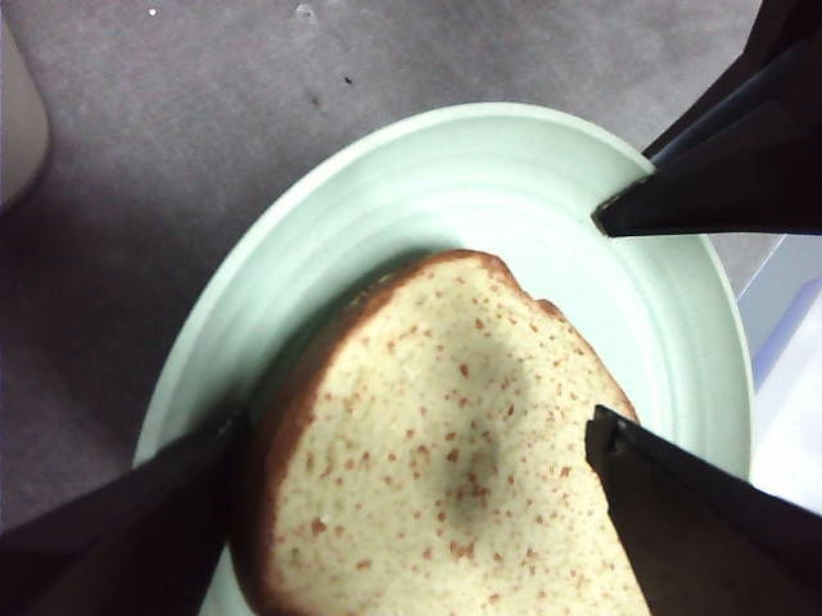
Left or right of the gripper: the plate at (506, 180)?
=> Right
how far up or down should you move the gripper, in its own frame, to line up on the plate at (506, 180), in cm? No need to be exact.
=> Up 5 cm
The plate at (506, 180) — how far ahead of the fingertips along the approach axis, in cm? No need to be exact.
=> 5 cm
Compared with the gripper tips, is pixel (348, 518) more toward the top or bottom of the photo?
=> Bottom
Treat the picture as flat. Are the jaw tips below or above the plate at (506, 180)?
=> Below
